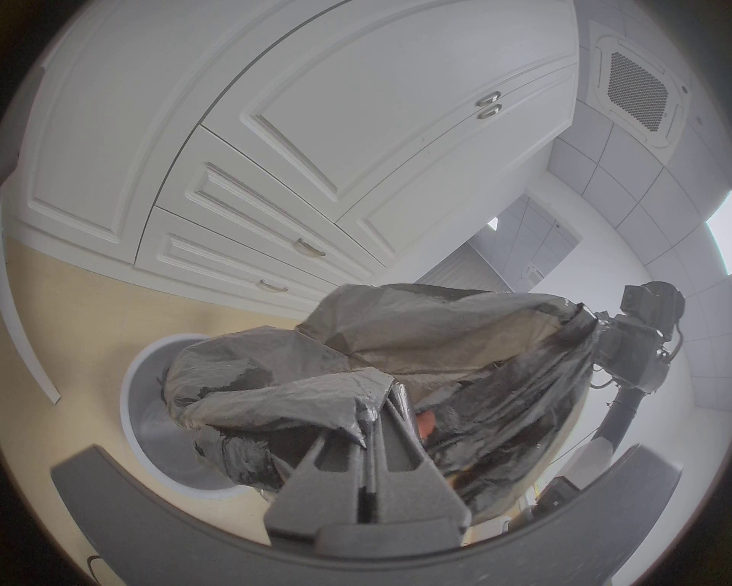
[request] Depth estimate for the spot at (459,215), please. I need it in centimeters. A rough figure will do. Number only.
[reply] 79
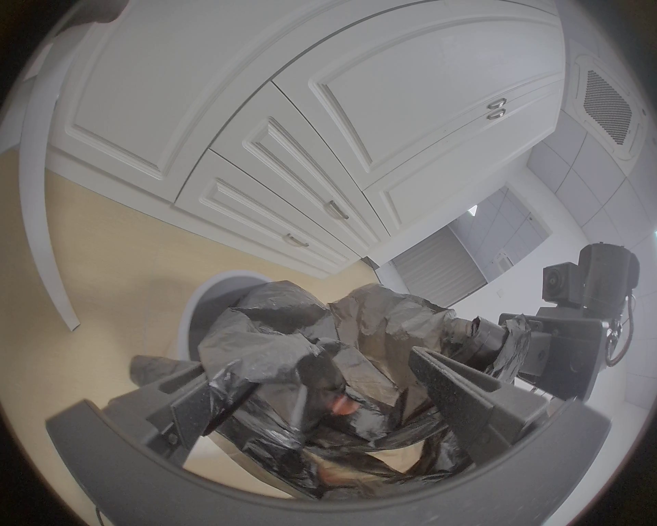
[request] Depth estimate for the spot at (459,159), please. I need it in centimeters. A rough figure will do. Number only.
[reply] 52
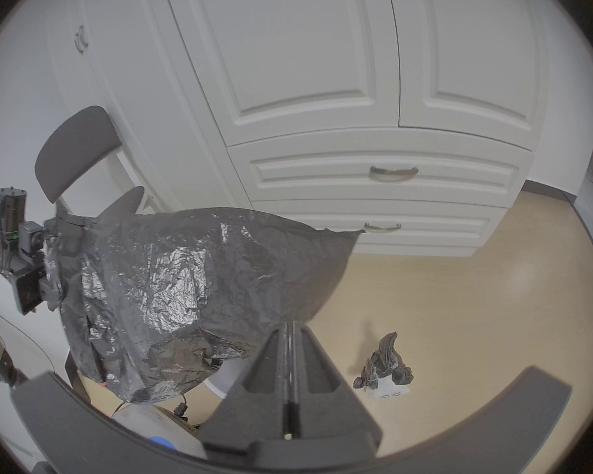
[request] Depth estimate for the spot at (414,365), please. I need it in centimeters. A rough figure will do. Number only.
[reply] 36
